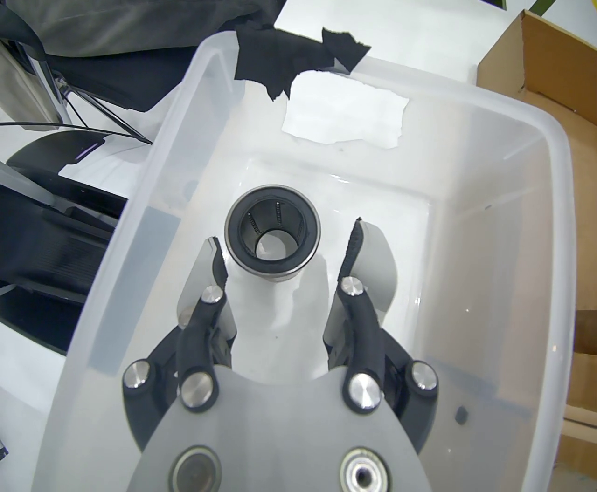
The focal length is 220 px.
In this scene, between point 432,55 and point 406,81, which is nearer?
point 406,81

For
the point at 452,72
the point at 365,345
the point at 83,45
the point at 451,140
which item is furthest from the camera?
the point at 83,45

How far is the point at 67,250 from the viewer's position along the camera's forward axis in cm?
45.8

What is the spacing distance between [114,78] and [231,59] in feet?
1.333

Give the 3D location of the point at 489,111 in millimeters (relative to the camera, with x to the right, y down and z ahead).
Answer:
(105, -68, 106)

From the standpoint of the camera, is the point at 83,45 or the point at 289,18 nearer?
the point at 289,18

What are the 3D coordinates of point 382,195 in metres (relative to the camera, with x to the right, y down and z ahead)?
(0.084, -0.040, 0.197)

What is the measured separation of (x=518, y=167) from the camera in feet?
0.387

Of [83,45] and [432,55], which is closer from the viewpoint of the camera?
[432,55]

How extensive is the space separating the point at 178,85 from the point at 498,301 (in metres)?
0.560

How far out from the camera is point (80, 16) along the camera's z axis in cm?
29.5

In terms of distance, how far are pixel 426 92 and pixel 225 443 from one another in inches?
6.36

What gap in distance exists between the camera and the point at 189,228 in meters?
0.190

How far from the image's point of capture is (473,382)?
114mm

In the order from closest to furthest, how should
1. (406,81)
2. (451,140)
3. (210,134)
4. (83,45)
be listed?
(406,81)
(451,140)
(210,134)
(83,45)

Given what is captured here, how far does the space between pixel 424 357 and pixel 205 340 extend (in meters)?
0.169

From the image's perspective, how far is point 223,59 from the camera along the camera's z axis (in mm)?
121

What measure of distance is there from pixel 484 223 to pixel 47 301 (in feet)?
2.417

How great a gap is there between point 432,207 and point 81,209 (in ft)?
2.508

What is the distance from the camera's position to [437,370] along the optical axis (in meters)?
0.145

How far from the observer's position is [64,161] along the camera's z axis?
45.7 centimetres

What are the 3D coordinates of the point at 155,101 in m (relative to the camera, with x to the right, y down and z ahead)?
(-0.242, -0.253, 0.393)

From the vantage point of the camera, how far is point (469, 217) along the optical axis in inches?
6.03
